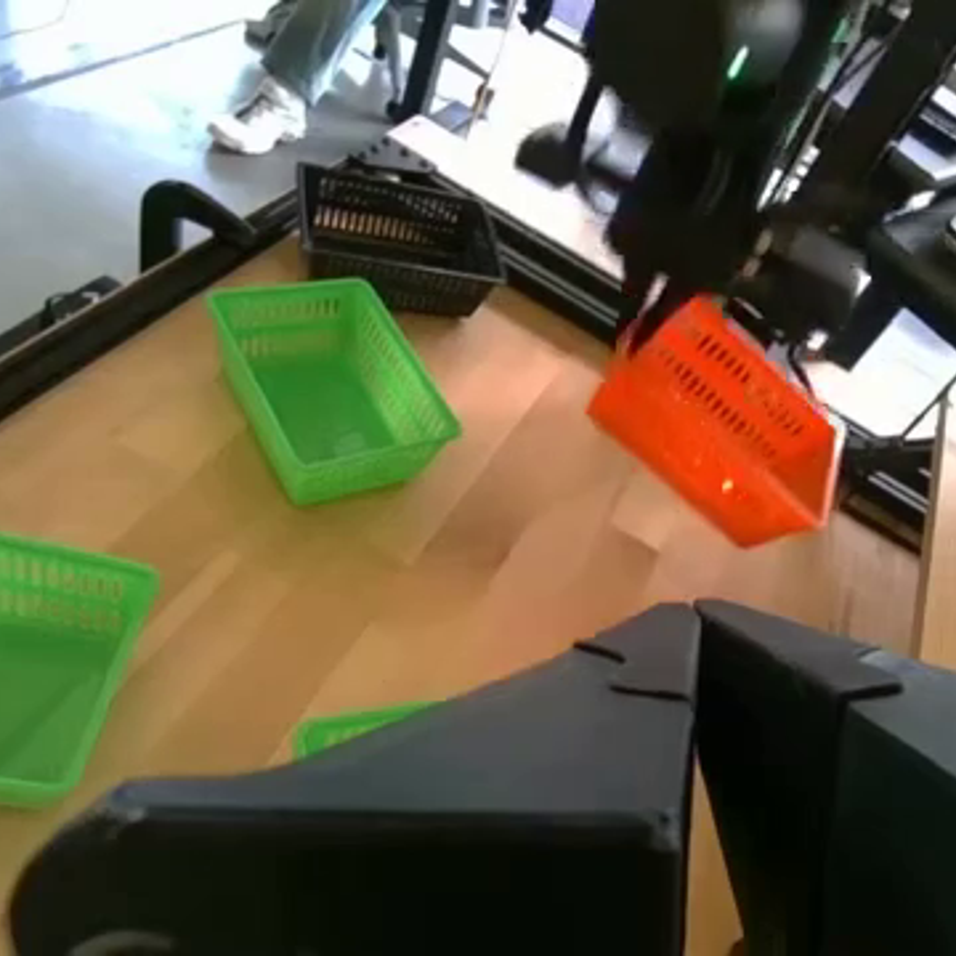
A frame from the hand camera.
[INFO] the held basket at pixel (x=720, y=434) width across (cm): 10.0
[INFO] the held basket at pixel (x=720, y=434) camera range (cm): 53.6
[INFO] real length of the held basket at pixel (x=720, y=434) (cm): 15.4
